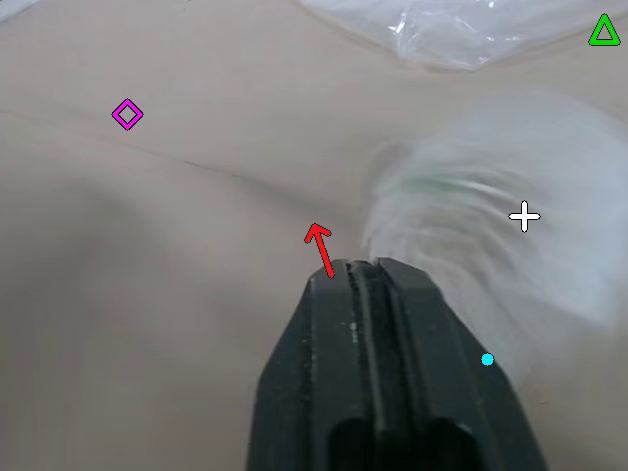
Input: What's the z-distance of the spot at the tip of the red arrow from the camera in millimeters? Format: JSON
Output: {"value_mm": 165}
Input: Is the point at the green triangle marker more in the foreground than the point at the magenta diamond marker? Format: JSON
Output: {"value": true}
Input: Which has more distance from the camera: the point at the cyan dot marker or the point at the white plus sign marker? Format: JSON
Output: {"value": "point at the white plus sign marker"}
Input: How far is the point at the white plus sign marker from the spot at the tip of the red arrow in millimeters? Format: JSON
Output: {"value_mm": 73}
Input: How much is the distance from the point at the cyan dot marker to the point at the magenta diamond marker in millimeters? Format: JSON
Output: {"value_mm": 260}
